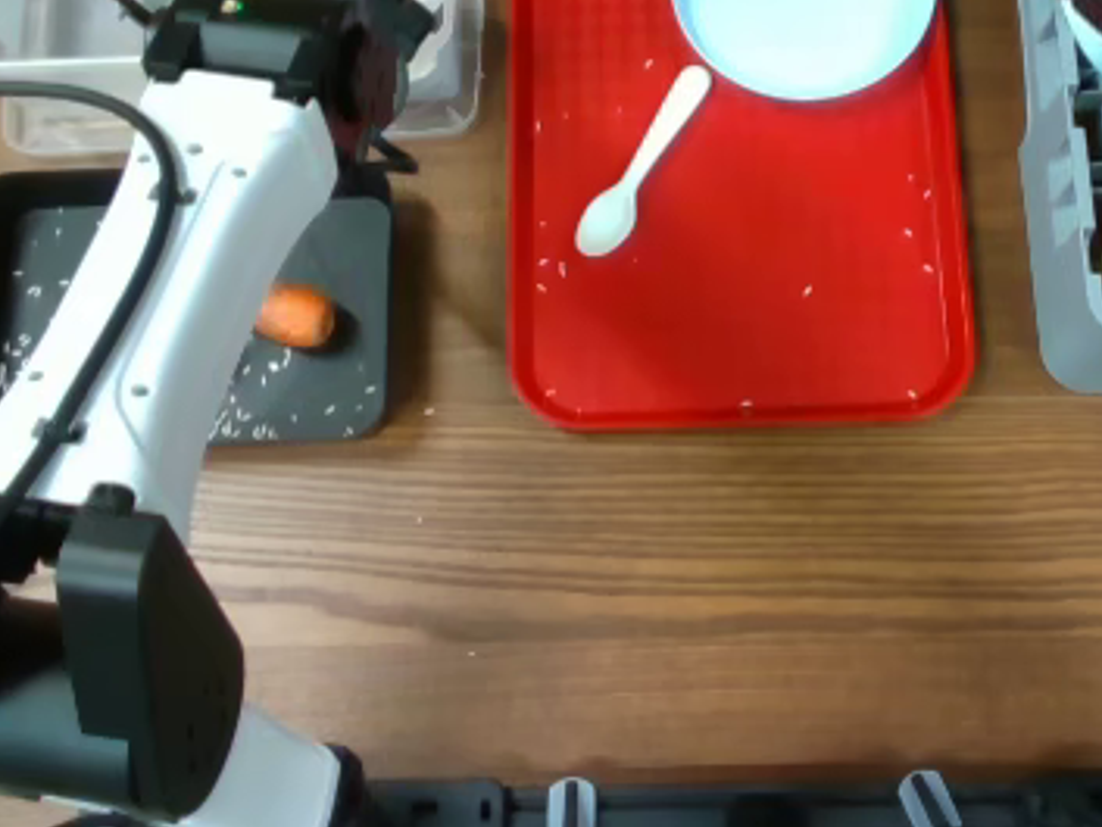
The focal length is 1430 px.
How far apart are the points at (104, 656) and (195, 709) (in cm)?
4.7
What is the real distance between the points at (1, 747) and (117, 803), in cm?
4.0
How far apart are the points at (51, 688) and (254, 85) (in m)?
0.22
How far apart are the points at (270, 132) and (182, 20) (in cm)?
6.8
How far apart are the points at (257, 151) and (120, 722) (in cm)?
19.7
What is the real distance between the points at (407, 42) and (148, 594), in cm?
39.1
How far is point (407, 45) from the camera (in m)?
0.73
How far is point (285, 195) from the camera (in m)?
0.53
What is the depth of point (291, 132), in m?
0.52
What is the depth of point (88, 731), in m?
0.44
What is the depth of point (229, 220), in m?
0.49
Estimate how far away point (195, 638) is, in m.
0.45
